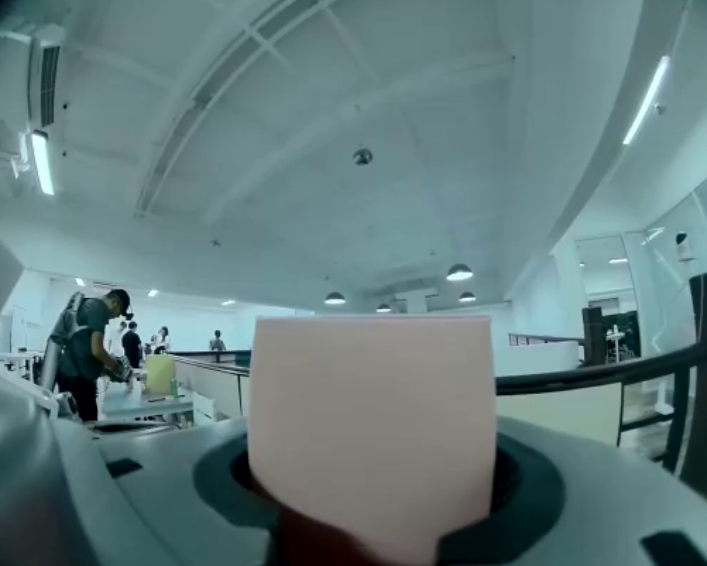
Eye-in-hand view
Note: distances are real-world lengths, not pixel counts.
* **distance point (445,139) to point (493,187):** 4.3 feet
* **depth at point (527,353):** 5.1 feet
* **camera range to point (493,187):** 9.7 feet
